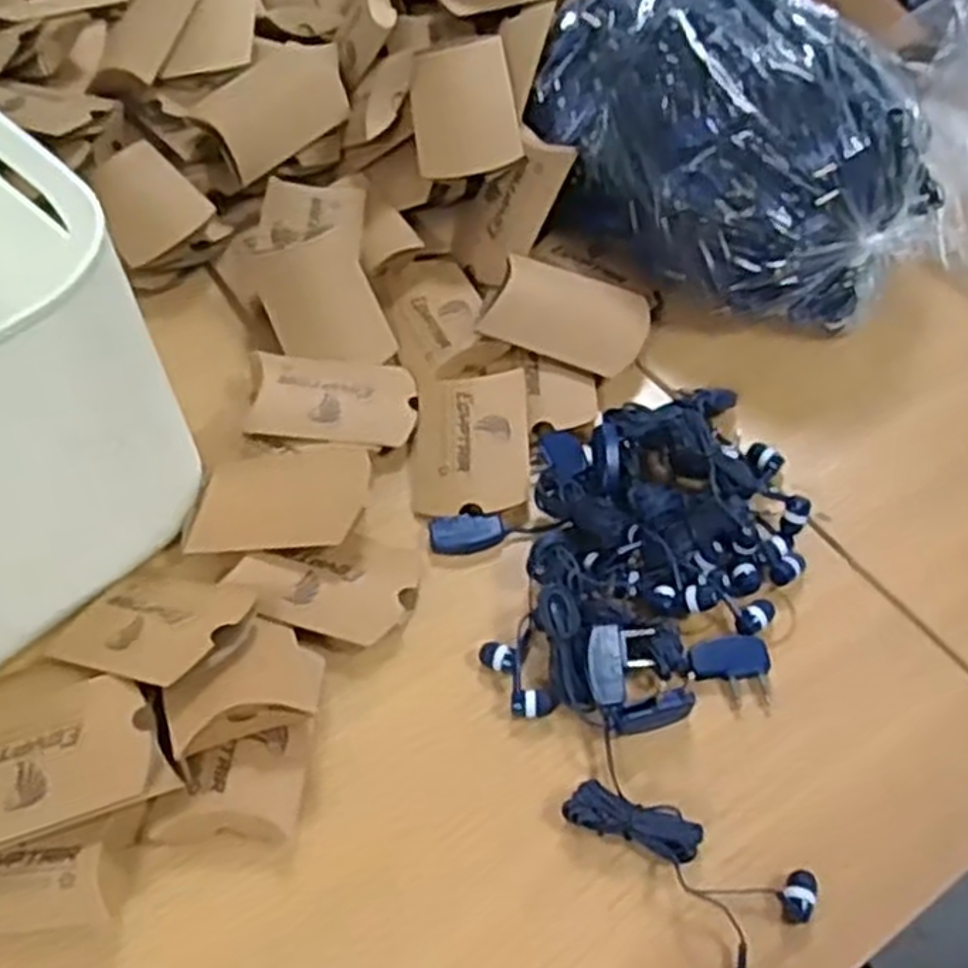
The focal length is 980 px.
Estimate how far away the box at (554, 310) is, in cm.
53.0
